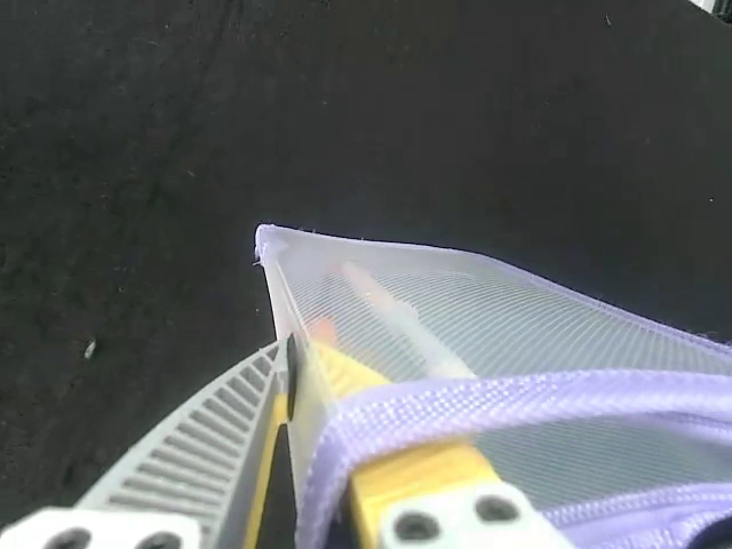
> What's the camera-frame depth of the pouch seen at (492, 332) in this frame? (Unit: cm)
21.5 centimeters.
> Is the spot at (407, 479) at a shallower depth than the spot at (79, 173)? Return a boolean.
True
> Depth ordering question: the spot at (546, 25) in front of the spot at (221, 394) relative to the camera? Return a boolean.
False
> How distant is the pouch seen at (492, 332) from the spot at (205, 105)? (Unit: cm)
17.6 centimeters.
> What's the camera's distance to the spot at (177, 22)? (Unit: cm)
25.7 centimeters.
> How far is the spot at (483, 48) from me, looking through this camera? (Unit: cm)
28.4 centimeters.
